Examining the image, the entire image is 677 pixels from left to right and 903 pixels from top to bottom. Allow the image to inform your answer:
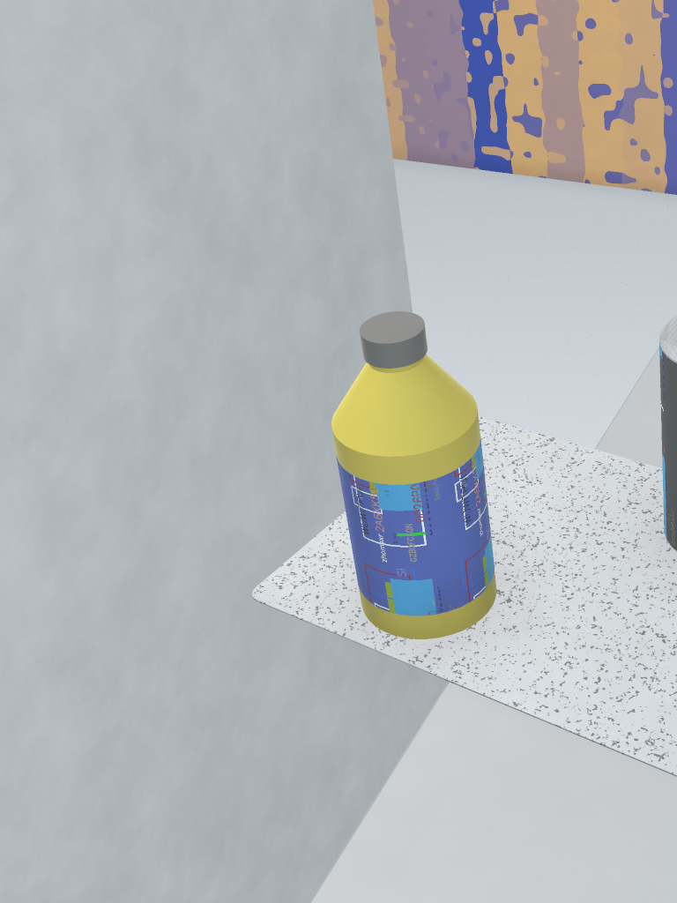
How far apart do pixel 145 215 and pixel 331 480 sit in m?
0.356

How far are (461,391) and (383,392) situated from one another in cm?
4.2

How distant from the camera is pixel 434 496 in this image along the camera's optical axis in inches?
27.15

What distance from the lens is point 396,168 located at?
3.567 m

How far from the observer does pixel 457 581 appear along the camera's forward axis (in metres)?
0.720

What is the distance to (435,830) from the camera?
0.633 metres

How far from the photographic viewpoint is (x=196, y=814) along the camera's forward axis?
113.2cm

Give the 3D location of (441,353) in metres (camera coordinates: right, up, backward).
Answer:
(0.193, 0.185, -2.800)

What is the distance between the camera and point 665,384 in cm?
71.2

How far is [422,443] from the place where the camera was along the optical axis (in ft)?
2.218

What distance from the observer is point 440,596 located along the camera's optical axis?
72.1 centimetres

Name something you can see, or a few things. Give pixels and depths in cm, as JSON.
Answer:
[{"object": "bottle", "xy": [413, 487], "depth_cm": 68.5}]

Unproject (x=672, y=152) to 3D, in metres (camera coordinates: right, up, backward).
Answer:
(0.714, 0.638, -3.182)

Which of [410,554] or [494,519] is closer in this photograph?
[410,554]

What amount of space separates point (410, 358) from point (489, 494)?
0.178 m

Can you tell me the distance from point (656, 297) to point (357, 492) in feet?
7.432

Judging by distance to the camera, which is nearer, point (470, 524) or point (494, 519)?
point (470, 524)

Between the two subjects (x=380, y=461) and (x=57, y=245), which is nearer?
(x=380, y=461)
